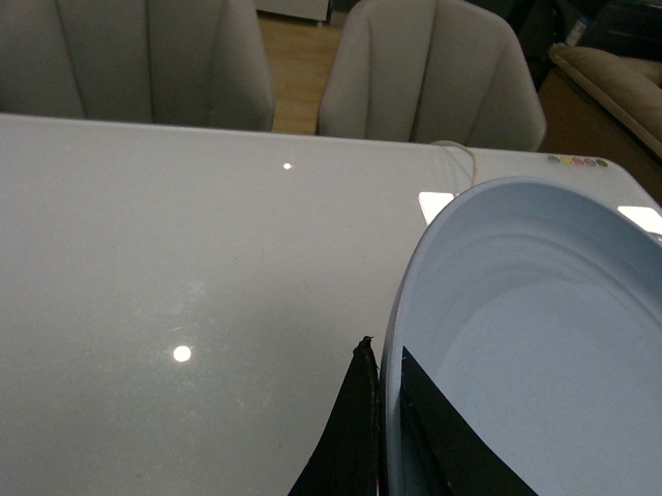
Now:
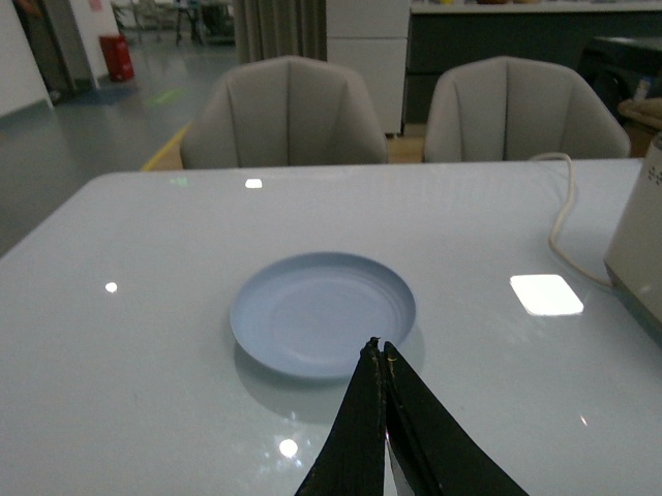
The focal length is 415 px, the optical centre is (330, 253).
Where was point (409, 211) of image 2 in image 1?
[277, 220]
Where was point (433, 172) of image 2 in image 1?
[323, 149]
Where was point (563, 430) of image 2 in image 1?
out of view
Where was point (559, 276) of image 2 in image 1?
hidden
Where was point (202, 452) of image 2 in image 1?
out of view
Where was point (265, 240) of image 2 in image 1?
[71, 265]
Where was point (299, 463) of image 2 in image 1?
out of view
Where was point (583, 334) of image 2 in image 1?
hidden
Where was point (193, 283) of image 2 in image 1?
out of view
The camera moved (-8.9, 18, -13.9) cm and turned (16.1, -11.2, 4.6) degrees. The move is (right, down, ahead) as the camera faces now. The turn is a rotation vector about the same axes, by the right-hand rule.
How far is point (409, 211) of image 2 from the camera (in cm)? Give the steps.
Same point in image 1: (277, 220)
Lens distortion: small
With the camera's turn undone = (277, 220) rotated by (-16.1, 11.2, -4.6) degrees = (361, 339)
Parallax in y = 339 − 211 = 128 px
Pixels from centre = 339 − 253 = 86 px
Depth = (focal length × move down − pixels from centre × move ahead) / parallax = (415 × 18 − 86 × (-13.9)) / 128 = (7470 − (-1195.4)) / 128 = 8665.4 / 128 = 67.7 cm
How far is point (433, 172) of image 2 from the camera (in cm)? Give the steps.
Same point in image 1: (323, 149)
Lens distortion: small
With the camera's turn undone = (323, 149) rotated by (-16.1, 11.2, -4.6) degrees = (401, 265)
Parallax in y = 265 − 172 = 93 px
Pixels from centre = 265 − 253 = 12 px
Depth = (focal length × move down − pixels from centre × move ahead) / parallax = (415 × 18 − 12 × (-13.9)) / 93 = (7470 − (-166.8)) / 93 = 7636.8 / 93 = 82.1 cm
